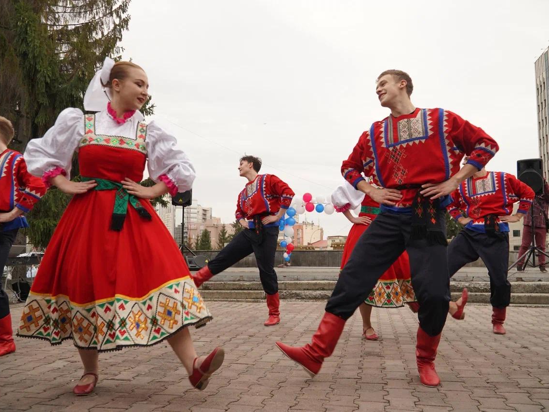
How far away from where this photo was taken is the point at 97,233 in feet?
10.3

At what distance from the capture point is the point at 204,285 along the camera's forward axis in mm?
10832

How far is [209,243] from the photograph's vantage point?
76575 millimetres

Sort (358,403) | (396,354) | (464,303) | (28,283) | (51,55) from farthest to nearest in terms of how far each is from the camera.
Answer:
(51,55)
(28,283)
(464,303)
(396,354)
(358,403)

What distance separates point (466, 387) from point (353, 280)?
3.29 ft

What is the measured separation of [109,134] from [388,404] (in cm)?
233

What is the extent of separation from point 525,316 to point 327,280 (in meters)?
3.91

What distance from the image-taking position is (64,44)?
51.4 feet

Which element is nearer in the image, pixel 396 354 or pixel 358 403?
pixel 358 403

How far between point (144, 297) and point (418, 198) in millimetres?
1895

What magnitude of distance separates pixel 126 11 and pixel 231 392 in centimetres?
1592

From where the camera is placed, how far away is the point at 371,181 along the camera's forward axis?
548 centimetres

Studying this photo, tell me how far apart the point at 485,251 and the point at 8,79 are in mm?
13273

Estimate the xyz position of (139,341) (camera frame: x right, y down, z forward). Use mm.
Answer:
(-748, 750, 2934)

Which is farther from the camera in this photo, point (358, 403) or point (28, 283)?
point (28, 283)

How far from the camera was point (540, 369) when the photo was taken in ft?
13.1

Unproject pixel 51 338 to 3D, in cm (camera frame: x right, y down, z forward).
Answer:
(-134, 79, 319)

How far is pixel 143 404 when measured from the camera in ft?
10.1

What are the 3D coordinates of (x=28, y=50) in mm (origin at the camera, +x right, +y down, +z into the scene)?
(-6633, -4195, 14357)

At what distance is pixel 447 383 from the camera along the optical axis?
3.59 m

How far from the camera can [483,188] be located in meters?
6.20

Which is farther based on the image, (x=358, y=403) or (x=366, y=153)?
(x=366, y=153)

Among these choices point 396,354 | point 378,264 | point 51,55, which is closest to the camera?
point 378,264
